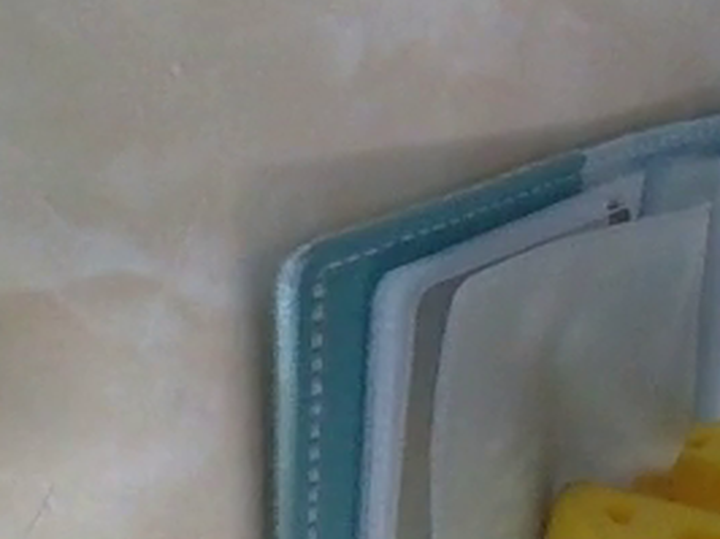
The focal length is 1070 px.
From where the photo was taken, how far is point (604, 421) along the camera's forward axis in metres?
0.17

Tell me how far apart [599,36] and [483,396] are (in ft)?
0.19

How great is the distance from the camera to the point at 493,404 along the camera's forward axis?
14.7 centimetres

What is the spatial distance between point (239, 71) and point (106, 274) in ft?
0.08

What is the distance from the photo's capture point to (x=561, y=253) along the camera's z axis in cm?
14.9

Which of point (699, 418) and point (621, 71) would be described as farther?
point (699, 418)

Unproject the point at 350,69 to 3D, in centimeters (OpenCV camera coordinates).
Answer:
(-0.1, -2.3, 12.5)

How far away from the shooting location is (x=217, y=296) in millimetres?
120

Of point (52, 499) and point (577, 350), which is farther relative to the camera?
point (577, 350)

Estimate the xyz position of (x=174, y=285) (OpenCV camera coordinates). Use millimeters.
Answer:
(-20, 2, 115)

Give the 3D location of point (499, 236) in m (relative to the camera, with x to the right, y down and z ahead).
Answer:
(0.018, -0.004, 0.139)

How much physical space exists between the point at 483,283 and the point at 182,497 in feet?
0.15

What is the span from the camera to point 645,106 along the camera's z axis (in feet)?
0.56

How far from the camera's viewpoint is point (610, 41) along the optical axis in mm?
160

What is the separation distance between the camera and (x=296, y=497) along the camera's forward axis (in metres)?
0.13

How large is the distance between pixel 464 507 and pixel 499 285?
0.03m

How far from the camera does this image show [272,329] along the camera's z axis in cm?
12.7

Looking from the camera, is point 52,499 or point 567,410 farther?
point 567,410

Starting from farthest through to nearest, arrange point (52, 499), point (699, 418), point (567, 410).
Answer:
1. point (699, 418)
2. point (567, 410)
3. point (52, 499)

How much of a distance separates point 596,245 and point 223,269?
0.06 meters

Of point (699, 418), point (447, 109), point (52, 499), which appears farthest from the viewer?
point (699, 418)

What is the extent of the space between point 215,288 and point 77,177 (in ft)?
0.07

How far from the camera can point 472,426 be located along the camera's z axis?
0.474 ft
